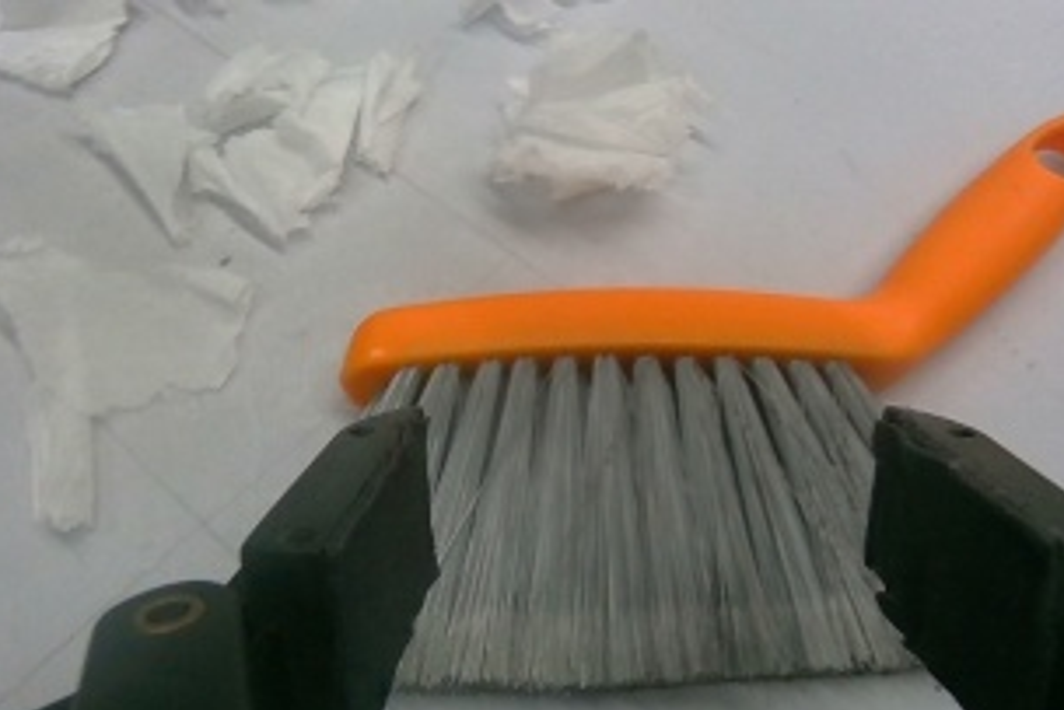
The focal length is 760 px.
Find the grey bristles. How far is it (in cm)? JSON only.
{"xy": [638, 526], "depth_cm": 13.3}
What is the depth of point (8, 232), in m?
0.18
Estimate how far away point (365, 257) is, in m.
0.18
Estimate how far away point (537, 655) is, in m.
0.13
